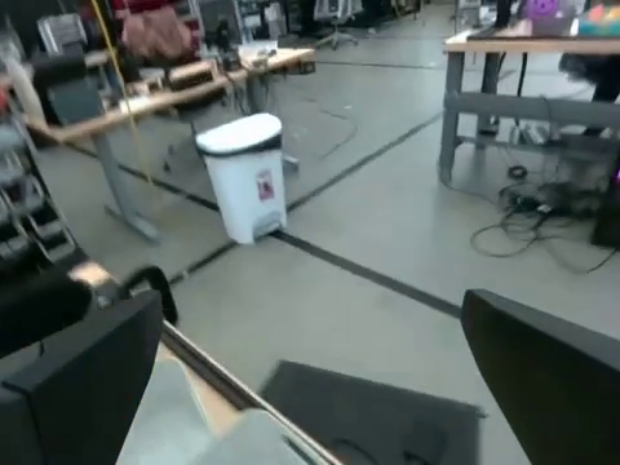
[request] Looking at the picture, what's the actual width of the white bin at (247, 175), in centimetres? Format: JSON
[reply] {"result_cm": 38.1}
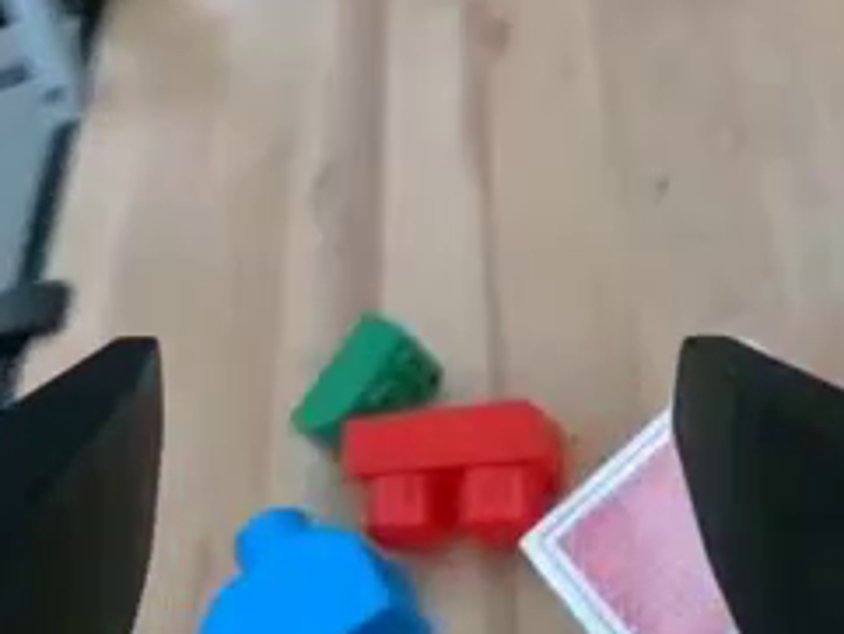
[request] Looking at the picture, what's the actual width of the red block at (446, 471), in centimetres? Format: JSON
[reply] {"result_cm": 4.2}
